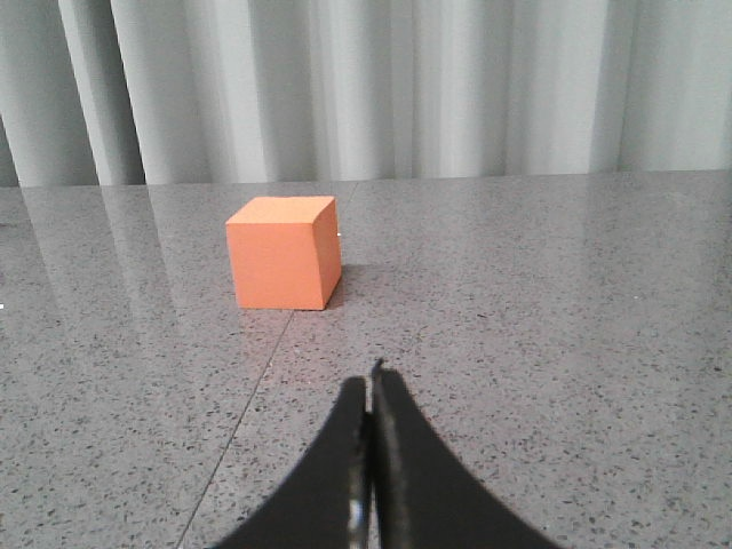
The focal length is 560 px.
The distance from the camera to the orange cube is 14.4 in.
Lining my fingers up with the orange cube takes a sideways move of 2.2 in left.
